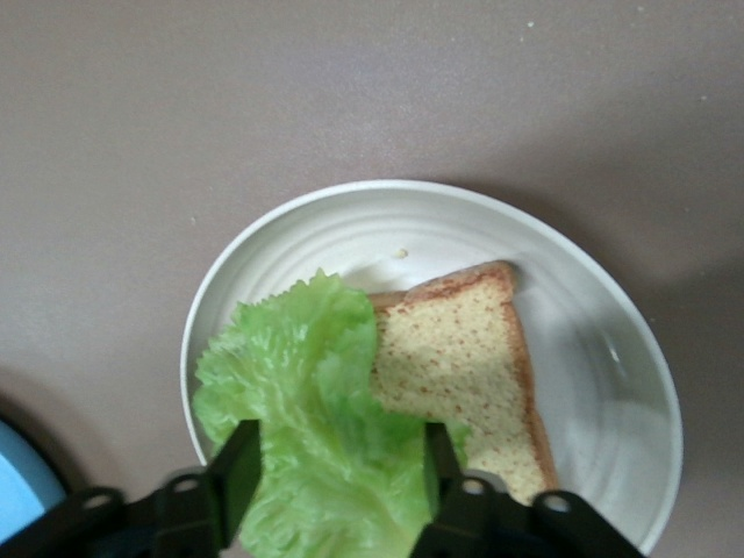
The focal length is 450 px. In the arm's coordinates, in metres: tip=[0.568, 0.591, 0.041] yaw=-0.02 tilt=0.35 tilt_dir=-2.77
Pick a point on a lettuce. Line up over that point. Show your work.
Lettuce: at (315, 394)
Where the gripper would land: (345, 444)
Offset right in the image ~ -0.013 m
Offset up in the image ~ 0.016 m
Image right, in the arm's axes = (cos(yaw), sin(yaw)) = (cos(-0.02), sin(-0.02)) = (1.000, -0.020)
Image up, in the arm's axes = (-sin(yaw), cos(yaw)) = (0.020, 1.000)
Move = offset right * image right + offset up * image up = -0.013 * (1.000, -0.020) + 0.016 * (0.020, 1.000) = (-0.013, 0.016) m
New position = tip + move = (0.568, 0.591) + (-0.013, 0.016) = (0.555, 0.607) m
Length of the move = sqrt((-0.013)**2 + 0.016**2) = 0.021 m
Lined up to begin with (within 0.02 m)? 0.021 >= 0.02, so no
